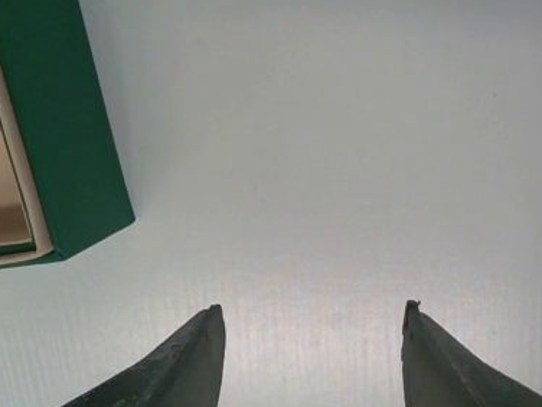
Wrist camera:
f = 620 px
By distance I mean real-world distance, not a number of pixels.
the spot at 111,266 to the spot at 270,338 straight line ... 8 cm
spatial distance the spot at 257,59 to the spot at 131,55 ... 6 cm
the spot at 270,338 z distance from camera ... 29 cm
